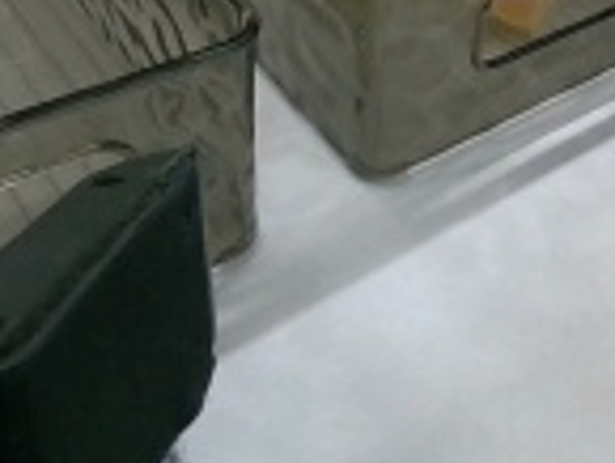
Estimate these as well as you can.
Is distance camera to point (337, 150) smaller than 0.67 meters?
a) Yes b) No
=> a
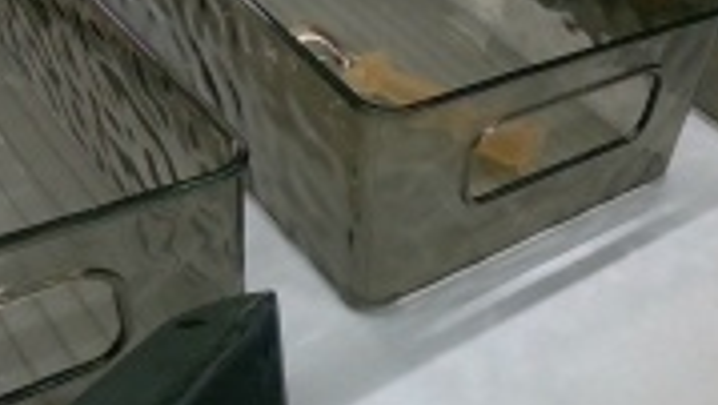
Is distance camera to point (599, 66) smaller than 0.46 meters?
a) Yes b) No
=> a
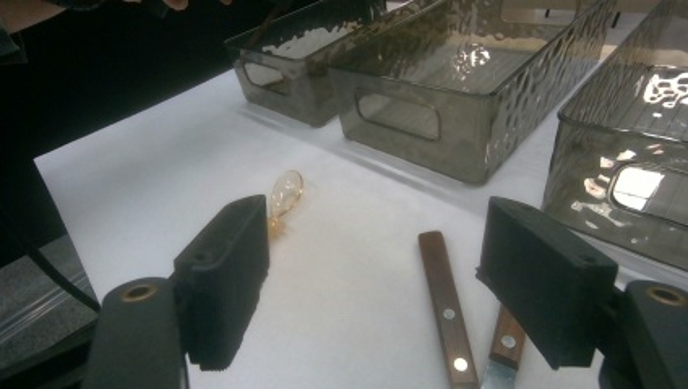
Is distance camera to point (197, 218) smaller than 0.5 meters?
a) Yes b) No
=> a
